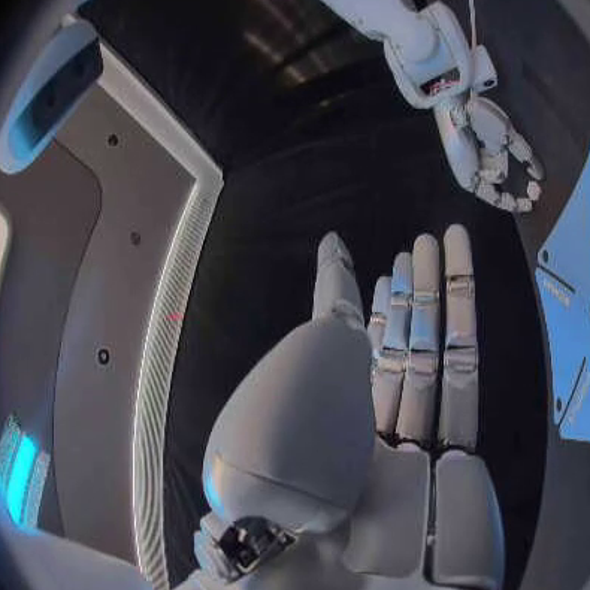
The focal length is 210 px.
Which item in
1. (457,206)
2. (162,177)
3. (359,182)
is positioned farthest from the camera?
(162,177)

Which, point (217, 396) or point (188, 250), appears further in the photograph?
point (188, 250)

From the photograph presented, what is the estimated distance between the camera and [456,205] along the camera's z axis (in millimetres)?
511

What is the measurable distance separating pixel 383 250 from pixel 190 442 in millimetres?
1162

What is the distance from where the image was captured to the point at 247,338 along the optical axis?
2.765ft

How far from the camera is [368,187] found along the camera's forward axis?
733mm

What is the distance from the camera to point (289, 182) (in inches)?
39.50

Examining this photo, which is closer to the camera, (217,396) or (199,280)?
(217,396)

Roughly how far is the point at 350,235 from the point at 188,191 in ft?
3.923

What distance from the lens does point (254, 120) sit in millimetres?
1233

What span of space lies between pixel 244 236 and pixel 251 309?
367 mm

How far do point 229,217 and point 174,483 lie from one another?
135.6 centimetres

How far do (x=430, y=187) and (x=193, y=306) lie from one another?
4.284 ft

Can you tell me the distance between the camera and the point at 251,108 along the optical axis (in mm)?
1174

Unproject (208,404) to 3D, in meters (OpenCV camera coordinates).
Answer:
(-0.427, 0.408, 0.883)

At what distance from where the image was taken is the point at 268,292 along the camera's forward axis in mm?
847

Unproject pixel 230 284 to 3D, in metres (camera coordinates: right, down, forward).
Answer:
(-0.325, -0.044, 1.010)

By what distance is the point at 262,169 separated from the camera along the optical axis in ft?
3.961

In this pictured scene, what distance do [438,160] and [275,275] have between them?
754 millimetres

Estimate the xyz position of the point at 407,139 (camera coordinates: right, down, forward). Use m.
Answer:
(0.454, -0.545, 0.688)

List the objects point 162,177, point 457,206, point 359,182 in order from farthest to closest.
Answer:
point 162,177
point 359,182
point 457,206

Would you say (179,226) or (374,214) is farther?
(179,226)

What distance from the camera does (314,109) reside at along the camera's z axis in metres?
1.111
